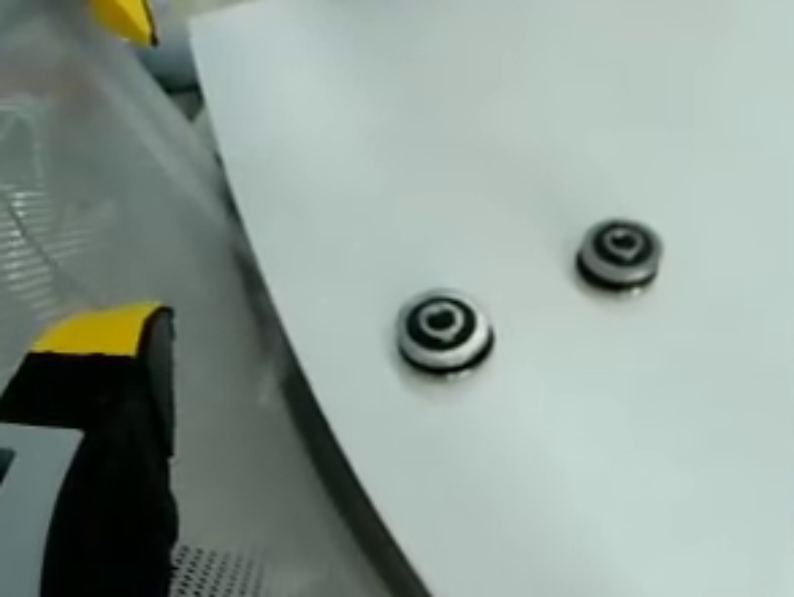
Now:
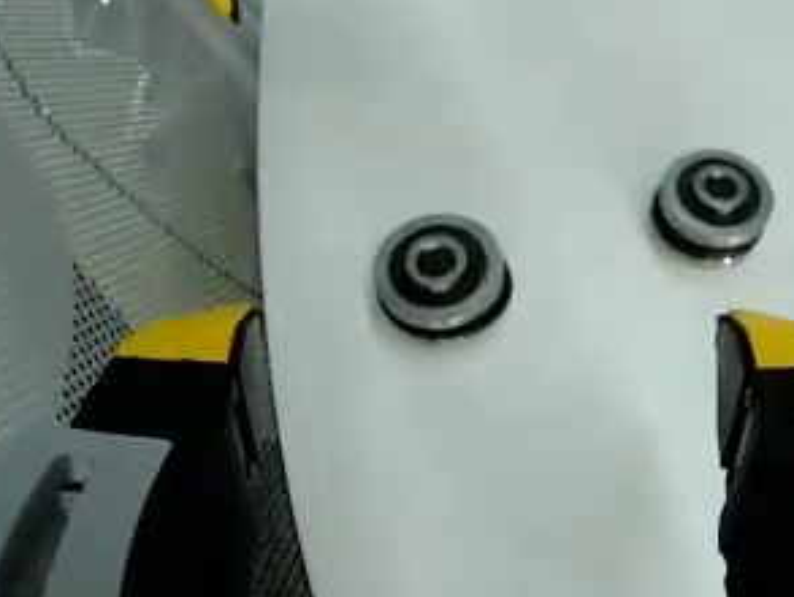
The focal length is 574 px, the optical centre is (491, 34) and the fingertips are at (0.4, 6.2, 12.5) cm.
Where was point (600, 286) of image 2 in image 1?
[554, 324]
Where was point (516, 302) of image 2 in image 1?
[499, 341]
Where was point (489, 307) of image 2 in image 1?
[482, 347]
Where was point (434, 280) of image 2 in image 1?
[442, 333]
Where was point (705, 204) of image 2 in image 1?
[615, 254]
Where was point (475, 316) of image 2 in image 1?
[474, 354]
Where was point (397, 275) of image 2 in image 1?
[414, 331]
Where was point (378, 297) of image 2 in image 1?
[399, 348]
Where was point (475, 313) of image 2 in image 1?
[474, 352]
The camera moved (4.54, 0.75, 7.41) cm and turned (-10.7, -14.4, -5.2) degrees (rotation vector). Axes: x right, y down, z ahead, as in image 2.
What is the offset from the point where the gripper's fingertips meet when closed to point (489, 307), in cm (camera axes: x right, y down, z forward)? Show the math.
In image 1: (482, 347)
Lens distortion: significant, but it mostly cancels in the depth
Without the rotation = (482, 347) rotated by (10.7, 14.4, 5.2) degrees = (601, 229)
Shift in x = 601 - 489 = 112 px
Pixels from centre = 601 - 491 = 110 px
Depth = (focal length * move right - pixels from centre * move ahead) / shift = (574 * 4.54 - 110 * 7.41) / 112 = (2605.96 - 815.1) / 112 = 1790.86 / 112 = 16.0 cm
Right of the camera ≈ -0.1 cm
Down from the camera ≈ 8.2 cm
Offset = (right, down, depth) - fingertips = (-0.1, 8.2, 16.0) - (0.4, 6.2, 12.5) = (-0.5, 2.0, 3.5) cm
Between the fingers? no
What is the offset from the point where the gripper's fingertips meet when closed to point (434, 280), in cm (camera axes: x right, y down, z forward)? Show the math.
In image 1: (442, 333)
Lens distortion: significant, but it mostly cancels in the depth
Without the rotation = (442, 333) rotated by (10.7, 14.4, 5.2) degrees = (565, 209)
Shift in x = 565 - 434 = 131 px
Pixels from centre = 565 - 491 = 74 px
Depth = (focal length * move right - pixels from centre * move ahead) / shift = (574 * 4.54 - 74 * 7.41) / 131 = (2605.96 - 548.34) / 131 = 2057.62 / 131 = 15.7 cm
Right of the camera ≈ -1.7 cm
Down from the camera ≈ 7.2 cm
Offset = (right, down, depth) - fingertips = (-1.7, 7.2, 15.7) - (0.4, 6.2, 12.5) = (-2.1, 1.0, 3.2) cm
Between the fingers? no
